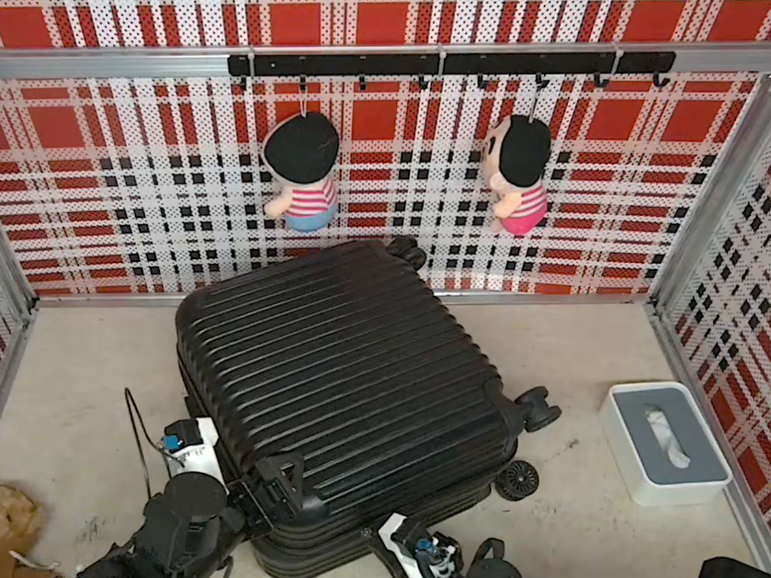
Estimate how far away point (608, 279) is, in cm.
125.4
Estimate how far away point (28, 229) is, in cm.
115.8
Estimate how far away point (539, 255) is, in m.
1.235
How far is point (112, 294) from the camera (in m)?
1.285
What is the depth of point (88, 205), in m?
1.128
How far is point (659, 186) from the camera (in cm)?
110.4
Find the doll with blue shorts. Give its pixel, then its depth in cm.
(299, 148), 93.9 cm
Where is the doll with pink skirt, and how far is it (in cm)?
(519, 151), 97.6 cm
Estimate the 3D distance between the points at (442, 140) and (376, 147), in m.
0.103
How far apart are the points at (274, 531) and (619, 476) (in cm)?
58.3
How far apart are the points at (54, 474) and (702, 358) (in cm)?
109.0
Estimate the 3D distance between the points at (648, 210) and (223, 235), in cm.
73.2
